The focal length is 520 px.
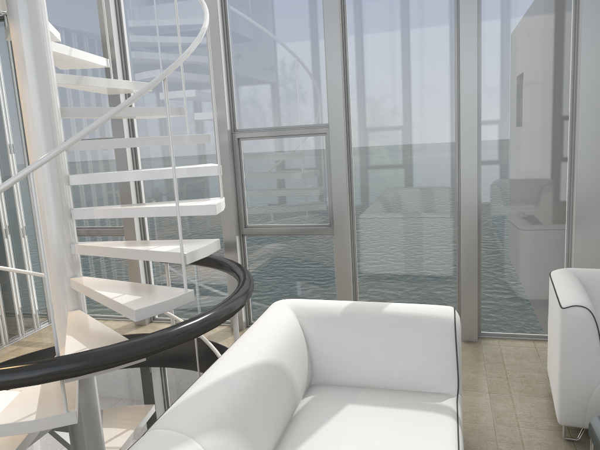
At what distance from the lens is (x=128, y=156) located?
4306mm

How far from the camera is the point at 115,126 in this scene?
4263 millimetres

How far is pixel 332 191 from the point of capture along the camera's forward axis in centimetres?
387

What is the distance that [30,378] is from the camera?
2099mm

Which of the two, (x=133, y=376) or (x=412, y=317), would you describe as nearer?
(x=412, y=317)

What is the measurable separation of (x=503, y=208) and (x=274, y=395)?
7.85 ft

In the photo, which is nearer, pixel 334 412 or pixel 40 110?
pixel 334 412

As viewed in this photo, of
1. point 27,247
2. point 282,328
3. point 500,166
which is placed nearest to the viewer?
point 282,328

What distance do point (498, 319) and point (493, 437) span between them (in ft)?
4.46

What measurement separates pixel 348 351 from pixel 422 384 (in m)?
0.37

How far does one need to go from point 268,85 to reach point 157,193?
1.32 m

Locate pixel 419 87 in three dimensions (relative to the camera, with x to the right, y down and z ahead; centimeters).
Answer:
(85, -97, 368)

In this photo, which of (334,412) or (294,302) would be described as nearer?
(334,412)

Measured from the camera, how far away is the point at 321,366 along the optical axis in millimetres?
2503

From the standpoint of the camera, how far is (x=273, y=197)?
4.13 meters

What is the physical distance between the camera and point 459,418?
218cm

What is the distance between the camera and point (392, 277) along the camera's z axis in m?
3.98

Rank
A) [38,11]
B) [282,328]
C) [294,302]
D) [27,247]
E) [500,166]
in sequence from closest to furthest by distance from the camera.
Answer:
[282,328]
[294,302]
[38,11]
[500,166]
[27,247]

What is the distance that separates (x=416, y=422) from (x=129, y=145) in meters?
2.31

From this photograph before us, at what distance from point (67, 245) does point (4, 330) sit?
5.78 ft

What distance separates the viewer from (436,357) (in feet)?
7.75

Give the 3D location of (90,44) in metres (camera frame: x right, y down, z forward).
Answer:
(-1.74, -1.50, 4.32)

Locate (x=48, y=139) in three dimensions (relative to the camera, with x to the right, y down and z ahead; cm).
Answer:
(-142, -49, 294)
